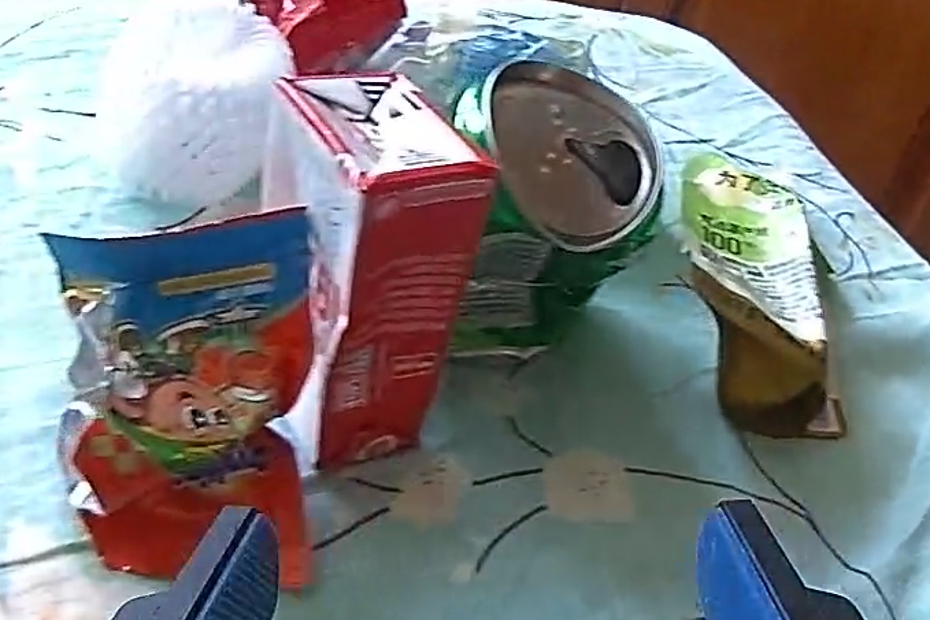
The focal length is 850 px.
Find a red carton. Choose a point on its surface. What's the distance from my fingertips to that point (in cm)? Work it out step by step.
Where the fingertips would meet: at (477, 521), depth ≈ 13.1 cm
Red carton: at (395, 189), depth ≈ 15.6 cm
Ahead = object depth - fingertip depth = 15.6 - 13.1 = 2.5 cm
Right of the fingertips ≈ -1.5 cm
Down from the fingertips ≈ -5.5 cm
Distance = √(ahead² + right² + down²) = √(2.5² + (-1.5)² + (-5.5)²) = 6.2 cm
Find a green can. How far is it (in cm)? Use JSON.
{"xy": [577, 158], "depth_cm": 20.1}
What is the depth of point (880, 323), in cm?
29.7
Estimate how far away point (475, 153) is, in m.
0.169
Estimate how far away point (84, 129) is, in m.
0.281
